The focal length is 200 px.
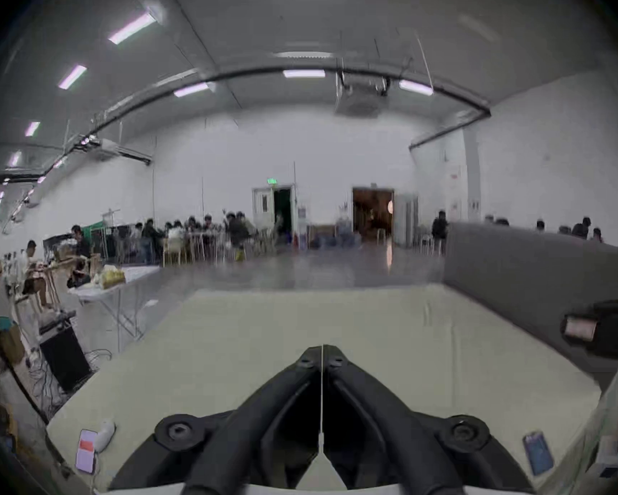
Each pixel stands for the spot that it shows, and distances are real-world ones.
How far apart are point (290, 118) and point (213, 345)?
24.392 ft

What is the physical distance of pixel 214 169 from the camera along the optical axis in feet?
21.521

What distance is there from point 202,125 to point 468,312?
29.112ft

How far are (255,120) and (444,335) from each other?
309.41 inches

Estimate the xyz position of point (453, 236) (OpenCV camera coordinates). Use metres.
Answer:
(1.058, -0.096, 1.261)

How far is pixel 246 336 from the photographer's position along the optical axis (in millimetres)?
913

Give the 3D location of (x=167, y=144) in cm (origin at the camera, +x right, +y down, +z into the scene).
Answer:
(-566.2, -416.2, 625.6)

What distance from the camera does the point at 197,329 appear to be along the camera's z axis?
94.7 centimetres

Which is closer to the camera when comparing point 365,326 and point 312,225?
point 365,326

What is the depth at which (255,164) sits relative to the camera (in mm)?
6579

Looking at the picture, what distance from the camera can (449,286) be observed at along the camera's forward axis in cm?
128.1

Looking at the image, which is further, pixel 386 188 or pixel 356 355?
pixel 386 188

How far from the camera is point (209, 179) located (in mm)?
6618

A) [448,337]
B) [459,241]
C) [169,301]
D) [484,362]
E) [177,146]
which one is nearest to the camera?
[484,362]

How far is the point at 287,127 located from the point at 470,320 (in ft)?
24.177

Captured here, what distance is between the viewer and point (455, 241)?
1.233m

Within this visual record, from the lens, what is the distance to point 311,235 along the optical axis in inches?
277.00

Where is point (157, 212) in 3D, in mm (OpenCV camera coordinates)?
(-6095, -1454, 6706)

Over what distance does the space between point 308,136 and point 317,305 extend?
6654mm

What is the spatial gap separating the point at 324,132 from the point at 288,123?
4.299ft

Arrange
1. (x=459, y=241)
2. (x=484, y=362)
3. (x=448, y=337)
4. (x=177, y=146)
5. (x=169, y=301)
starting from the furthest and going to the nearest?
(x=177, y=146), (x=169, y=301), (x=459, y=241), (x=448, y=337), (x=484, y=362)

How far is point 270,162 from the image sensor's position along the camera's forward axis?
6587 millimetres
